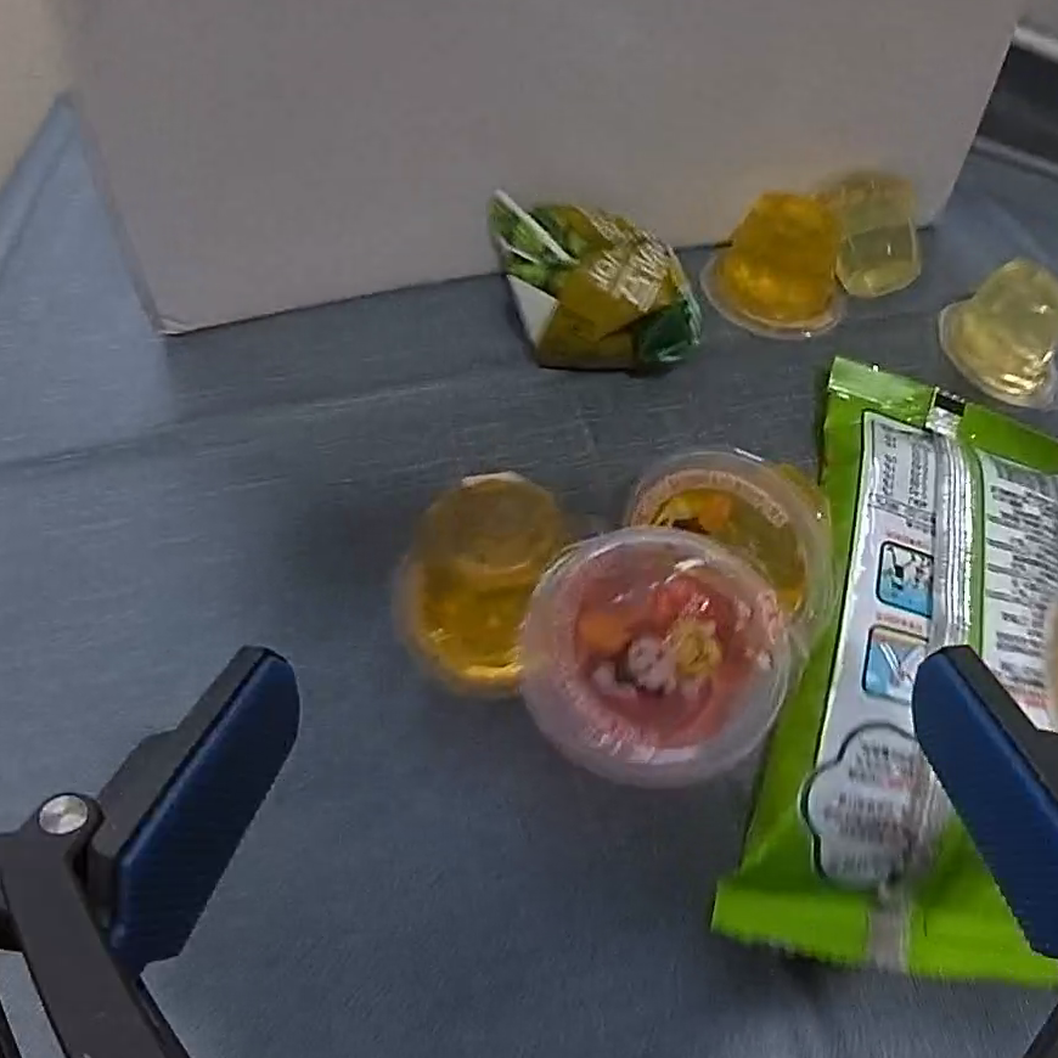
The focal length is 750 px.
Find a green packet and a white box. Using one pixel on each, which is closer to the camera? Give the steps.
Green packet: pixel (601, 293), depth ≈ 17.9 cm
White box: pixel (324, 40), depth ≈ 14.8 cm
Compare the depths: 14.8 < 17.9
Closer to the camera: white box
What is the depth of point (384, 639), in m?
0.150
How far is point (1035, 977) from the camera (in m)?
0.101
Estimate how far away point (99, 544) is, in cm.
15.3
